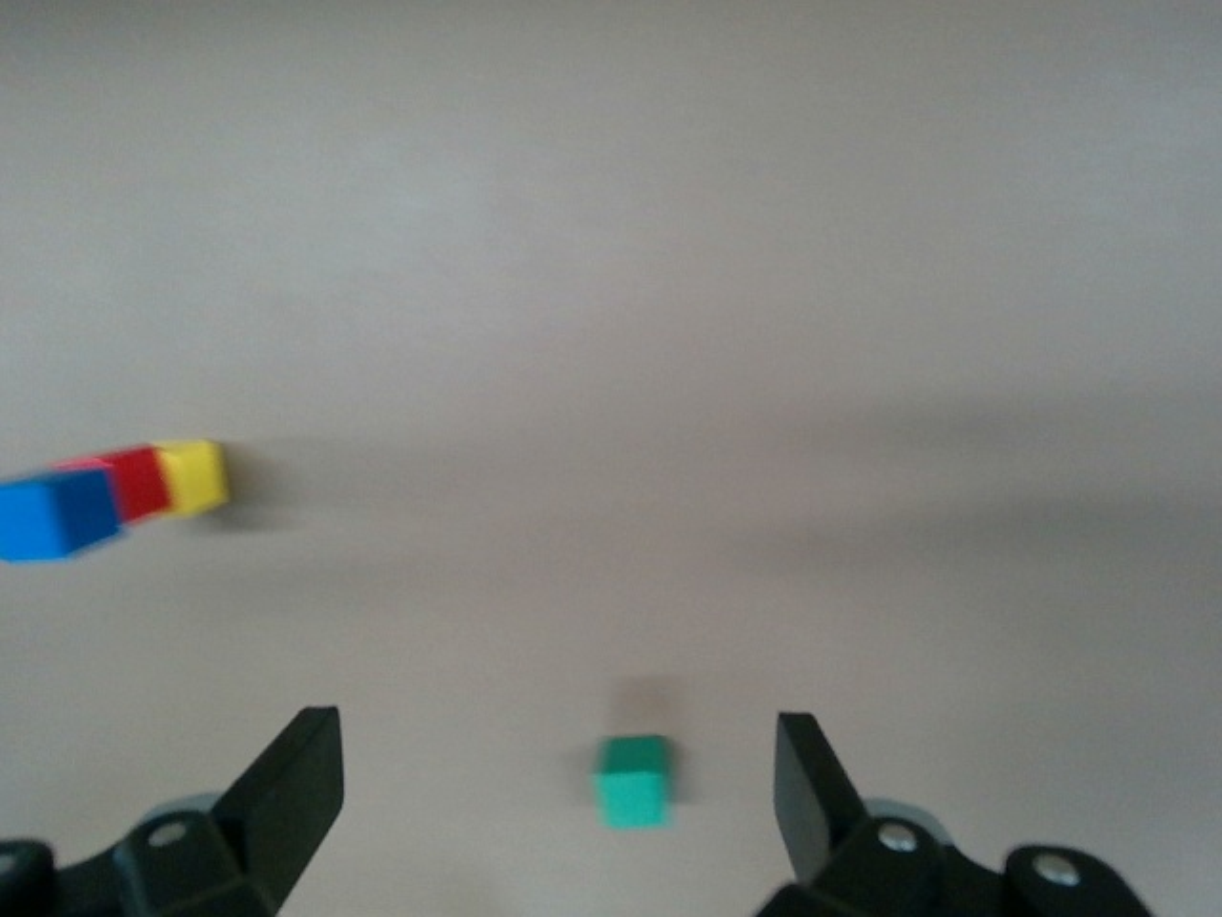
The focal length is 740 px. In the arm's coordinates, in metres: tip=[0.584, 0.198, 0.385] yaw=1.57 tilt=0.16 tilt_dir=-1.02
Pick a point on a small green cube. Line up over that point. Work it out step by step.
Small green cube: at (634, 780)
Where the gripper would land: (670, 436)
Offset right in the image: about -0.021 m
Offset up in the image: about -0.248 m
Image right, in the arm's axes = (cos(yaw), sin(yaw)) = (cos(1.57), sin(1.57)) = (0.001, 1.000)
Image up, in the arm's axes = (-sin(yaw), cos(yaw)) = (-1.000, 0.001)
Move = offset right * image right + offset up * image up = -0.021 * (0.001, 1.000) + (-0.248) * (-1.000, 0.001) = (0.248, -0.021) m
Goal = tip + move = (0.584, 0.198) + (0.248, -0.021) = (0.832, 0.177) m
Distance to move = sqrt(0.248^2 + (-0.021)^2) = 0.249 m
Already lined up (within 0.02 m)? 0.249 >= 0.02, so no
